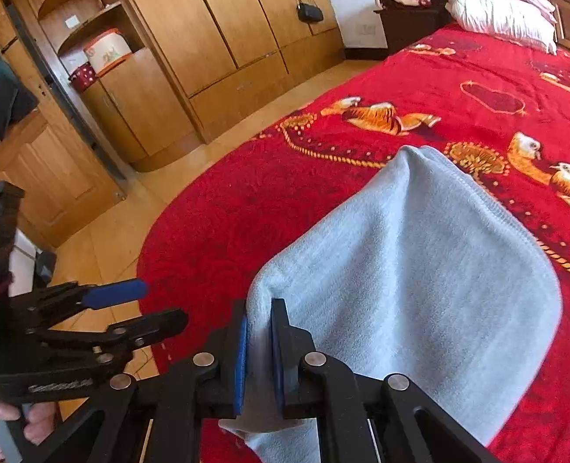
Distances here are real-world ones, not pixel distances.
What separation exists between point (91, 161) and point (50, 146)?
0.310 metres

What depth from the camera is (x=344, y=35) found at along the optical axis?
6.465 ft

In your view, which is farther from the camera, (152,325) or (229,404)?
(152,325)

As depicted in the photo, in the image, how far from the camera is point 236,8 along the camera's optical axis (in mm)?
1288

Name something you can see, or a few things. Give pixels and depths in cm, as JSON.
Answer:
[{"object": "wooden wardrobe", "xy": [217, 23], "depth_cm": 127.1}, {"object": "red bedspread", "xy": [457, 89], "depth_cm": 37.6}]

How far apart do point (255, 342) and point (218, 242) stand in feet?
0.596

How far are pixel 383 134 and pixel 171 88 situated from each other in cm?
149.0

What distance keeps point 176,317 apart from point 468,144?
14.00 inches

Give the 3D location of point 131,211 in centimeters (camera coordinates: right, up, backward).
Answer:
(-89.5, 12.2, -138.8)

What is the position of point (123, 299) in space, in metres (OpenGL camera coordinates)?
(-0.134, -0.057, -0.190)

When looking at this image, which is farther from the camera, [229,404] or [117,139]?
[117,139]

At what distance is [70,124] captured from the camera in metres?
1.110

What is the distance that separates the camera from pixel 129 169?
1.687 m

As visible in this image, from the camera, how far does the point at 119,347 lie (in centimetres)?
11.4

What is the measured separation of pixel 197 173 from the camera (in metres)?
1.403

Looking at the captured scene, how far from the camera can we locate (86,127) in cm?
139.3

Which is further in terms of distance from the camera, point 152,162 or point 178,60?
point 152,162

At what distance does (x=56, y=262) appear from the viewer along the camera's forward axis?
1.345 metres
